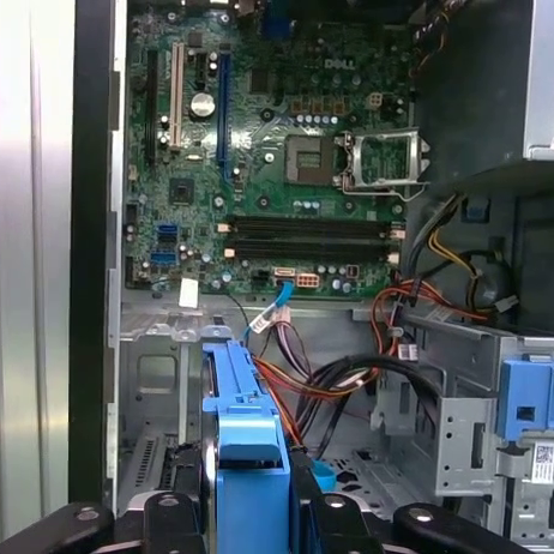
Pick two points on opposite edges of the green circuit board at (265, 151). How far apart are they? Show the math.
Physical size ≈ 21.9 cm
Edges: (259, 293), (271, 40)
Size in the image = sqrt((271 - 259)^2 + (293 - 40)^2) = 253 px
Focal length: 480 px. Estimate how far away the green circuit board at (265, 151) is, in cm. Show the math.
Depth = focal length * physical size / size in the image = 480 * 21.9 / 253 = 41.5 cm
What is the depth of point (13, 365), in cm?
44.0
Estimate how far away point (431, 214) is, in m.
0.43
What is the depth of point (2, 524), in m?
0.45
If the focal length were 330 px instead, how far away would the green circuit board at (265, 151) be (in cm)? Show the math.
Depth = focal length * physical size / size in the image = 330 * 21.9 / 253 = 28.6 cm
